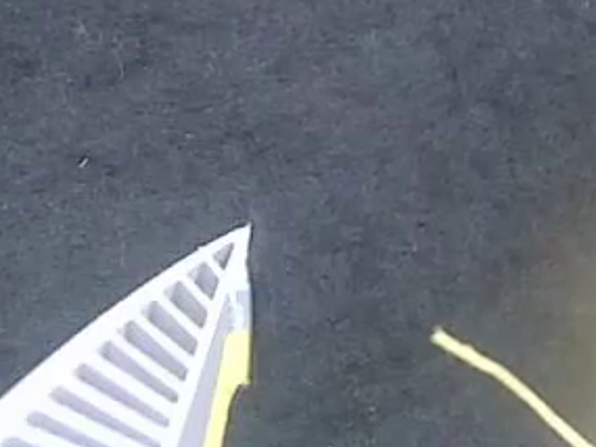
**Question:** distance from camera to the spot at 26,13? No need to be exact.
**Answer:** roughly 0.23 m

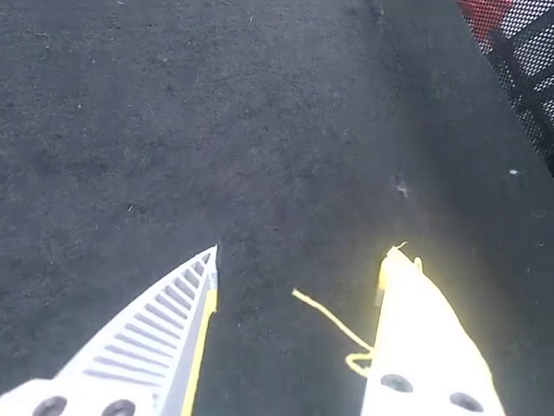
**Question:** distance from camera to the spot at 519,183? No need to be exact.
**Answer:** roughly 0.34 m

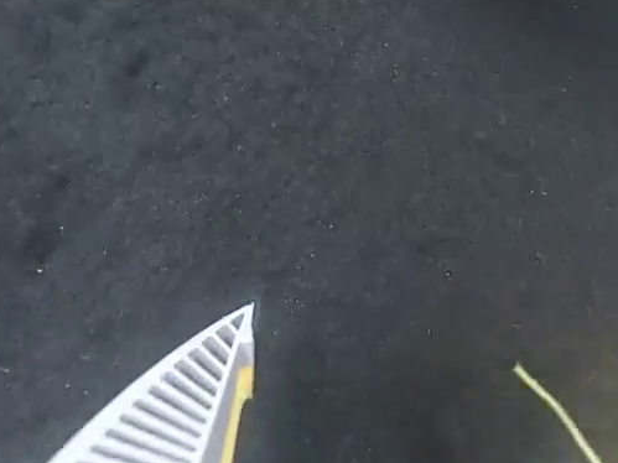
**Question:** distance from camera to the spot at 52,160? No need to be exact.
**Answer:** roughly 0.18 m

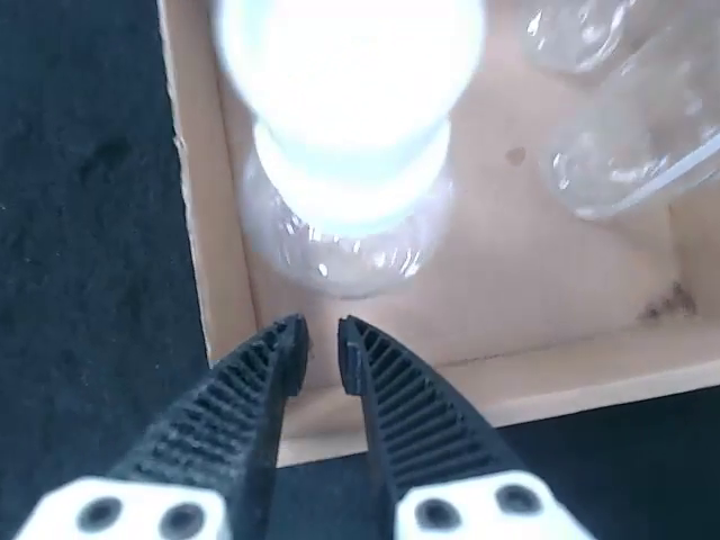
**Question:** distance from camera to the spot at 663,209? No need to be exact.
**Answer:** roughly 0.17 m

